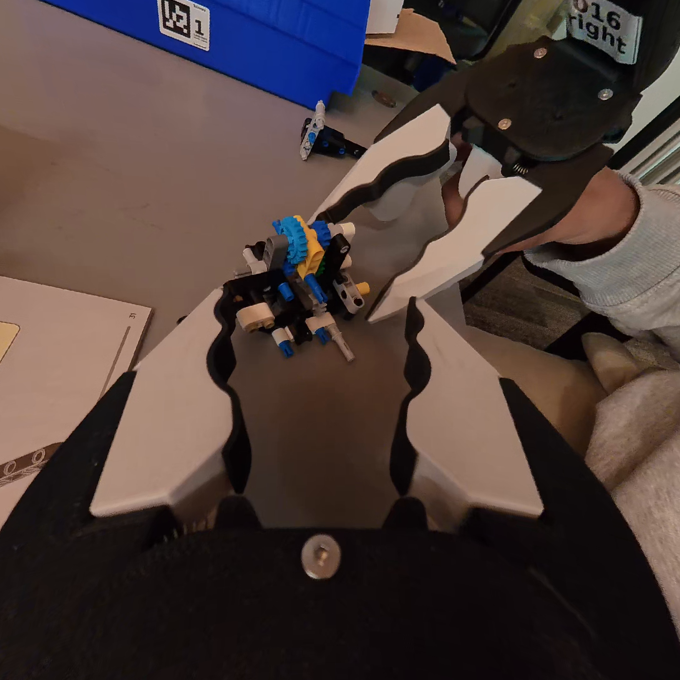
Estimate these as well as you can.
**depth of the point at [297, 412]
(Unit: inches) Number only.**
6.9

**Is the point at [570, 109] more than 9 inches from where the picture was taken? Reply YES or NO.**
NO

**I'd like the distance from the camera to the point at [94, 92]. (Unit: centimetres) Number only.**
22.8

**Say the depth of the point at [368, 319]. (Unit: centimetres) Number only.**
18.5

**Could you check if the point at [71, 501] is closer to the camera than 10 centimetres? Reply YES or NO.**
YES

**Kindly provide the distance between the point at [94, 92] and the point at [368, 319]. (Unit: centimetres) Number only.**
25.8

